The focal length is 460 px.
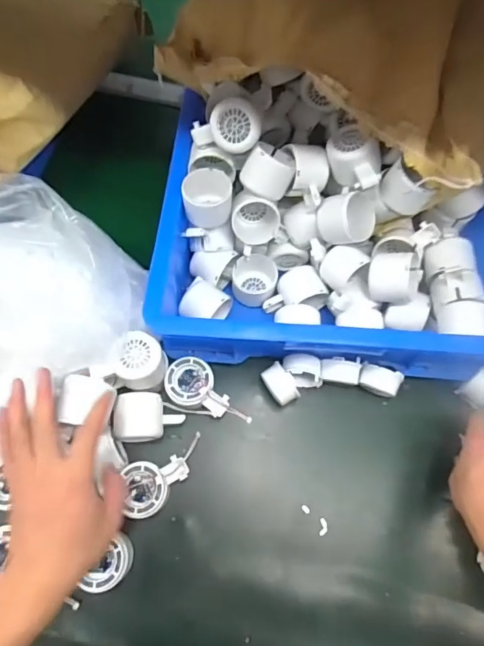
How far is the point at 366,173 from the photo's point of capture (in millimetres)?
513

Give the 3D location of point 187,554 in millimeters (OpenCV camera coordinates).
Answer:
(-63, 267, 529)

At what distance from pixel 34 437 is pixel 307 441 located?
331 millimetres

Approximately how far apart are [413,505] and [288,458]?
168 mm

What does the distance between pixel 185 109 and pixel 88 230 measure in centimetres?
22.9

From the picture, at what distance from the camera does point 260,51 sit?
1.532 feet

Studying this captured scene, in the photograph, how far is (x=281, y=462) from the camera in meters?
0.57

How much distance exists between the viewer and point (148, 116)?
736 millimetres

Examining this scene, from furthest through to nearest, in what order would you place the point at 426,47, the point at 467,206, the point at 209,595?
1. the point at 467,206
2. the point at 209,595
3. the point at 426,47

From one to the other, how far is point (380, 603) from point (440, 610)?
69 millimetres

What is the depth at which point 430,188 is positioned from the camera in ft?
1.61

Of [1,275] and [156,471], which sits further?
[156,471]

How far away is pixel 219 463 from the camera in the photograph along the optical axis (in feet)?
1.84

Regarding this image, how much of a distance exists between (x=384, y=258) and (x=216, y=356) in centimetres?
23.9

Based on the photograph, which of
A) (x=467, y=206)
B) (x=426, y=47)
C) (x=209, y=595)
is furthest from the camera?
(x=467, y=206)

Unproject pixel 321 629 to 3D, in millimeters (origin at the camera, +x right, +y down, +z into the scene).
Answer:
(88, 338, 506)

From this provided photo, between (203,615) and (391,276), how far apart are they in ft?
1.42

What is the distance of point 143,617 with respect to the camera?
1.621 ft

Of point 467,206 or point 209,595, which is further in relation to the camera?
point 467,206

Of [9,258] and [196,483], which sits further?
[196,483]

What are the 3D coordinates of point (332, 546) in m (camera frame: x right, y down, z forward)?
(0.106, 0.263, 0.542)

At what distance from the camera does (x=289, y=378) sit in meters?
0.56

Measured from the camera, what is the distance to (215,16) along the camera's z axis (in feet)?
1.69
